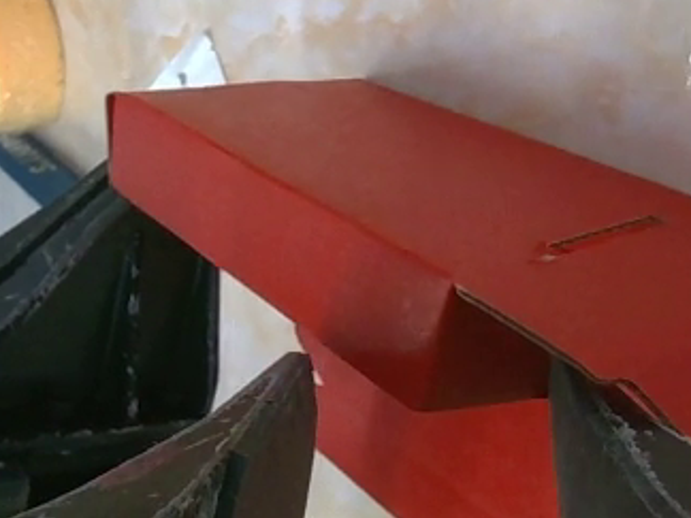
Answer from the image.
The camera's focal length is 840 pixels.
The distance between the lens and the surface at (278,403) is 12 cm.
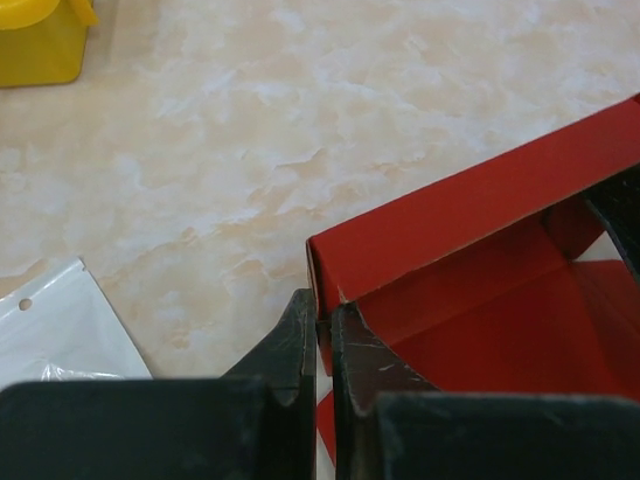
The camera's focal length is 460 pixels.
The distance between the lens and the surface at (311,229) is 22 cm.
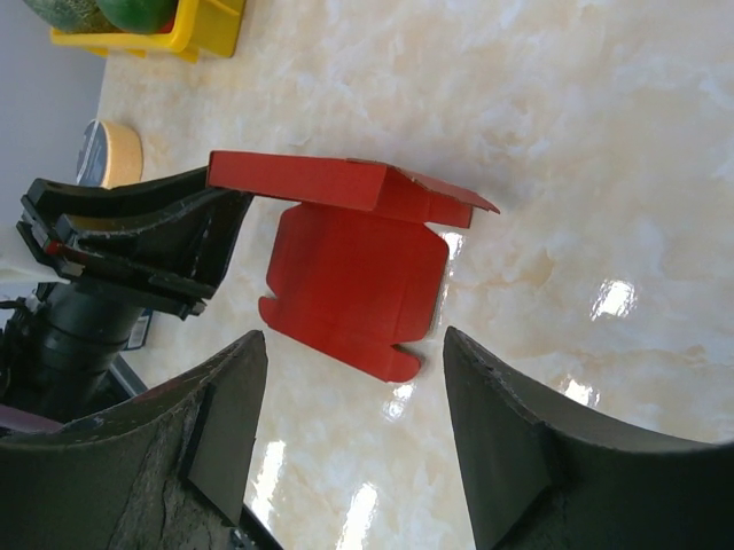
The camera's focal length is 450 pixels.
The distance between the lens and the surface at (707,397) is 19 cm.
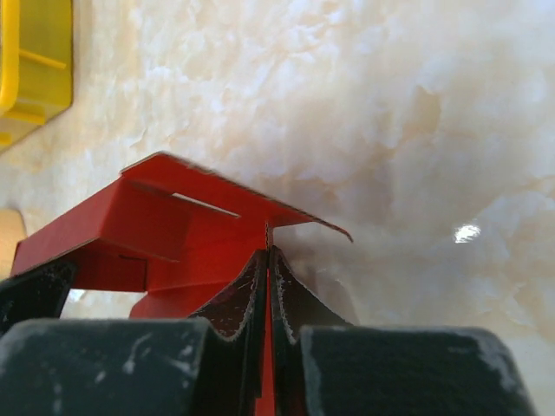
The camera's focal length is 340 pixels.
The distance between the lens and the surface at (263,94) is 19 cm.
